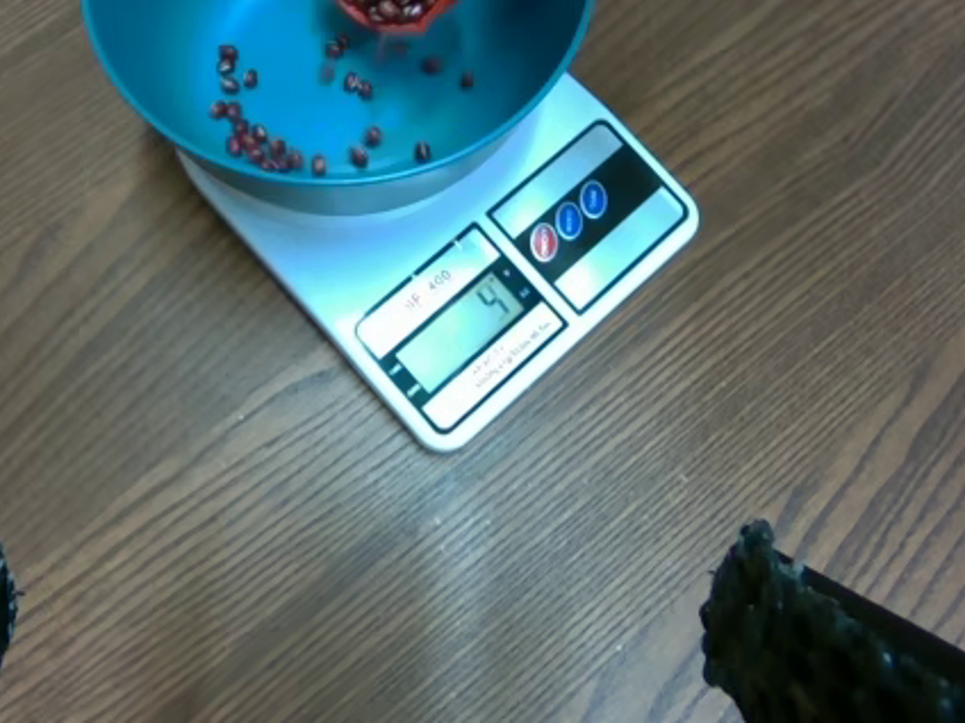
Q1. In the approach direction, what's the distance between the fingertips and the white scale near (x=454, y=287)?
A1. 7.7 inches

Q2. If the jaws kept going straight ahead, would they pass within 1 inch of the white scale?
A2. no

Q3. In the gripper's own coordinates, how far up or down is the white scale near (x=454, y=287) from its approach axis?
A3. 1.8 inches down

